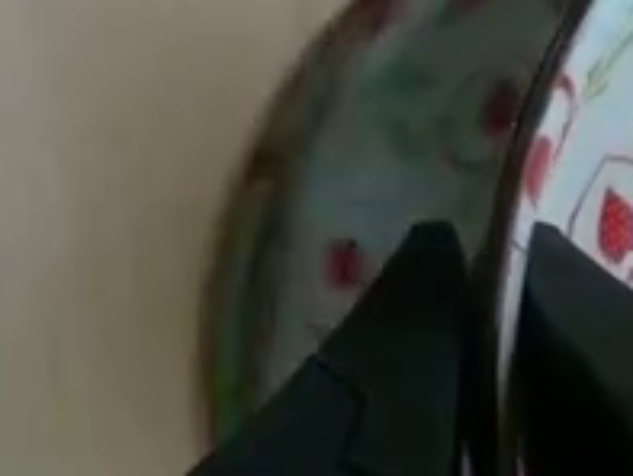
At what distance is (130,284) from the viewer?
0.577 feet

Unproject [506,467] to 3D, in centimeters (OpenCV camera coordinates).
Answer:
(1.5, 1.8, 8.4)

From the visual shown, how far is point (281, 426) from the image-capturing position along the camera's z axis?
2.66 inches

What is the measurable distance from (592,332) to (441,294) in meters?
0.014

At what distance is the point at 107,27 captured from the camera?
6.88 inches

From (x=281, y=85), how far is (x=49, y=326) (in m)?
0.162

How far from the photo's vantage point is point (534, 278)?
0.090m

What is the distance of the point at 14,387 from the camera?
313mm

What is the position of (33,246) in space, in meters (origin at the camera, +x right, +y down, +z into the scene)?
(-0.081, 0.001, 0.314)

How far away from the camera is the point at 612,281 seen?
0.089 meters

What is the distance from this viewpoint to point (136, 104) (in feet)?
0.576

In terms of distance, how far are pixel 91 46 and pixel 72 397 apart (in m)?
0.166

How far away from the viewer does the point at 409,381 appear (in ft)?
0.240

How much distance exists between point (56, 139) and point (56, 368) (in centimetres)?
15.5

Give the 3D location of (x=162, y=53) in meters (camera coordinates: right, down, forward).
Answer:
(-0.026, -0.031, 0.177)

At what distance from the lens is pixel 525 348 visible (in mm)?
88
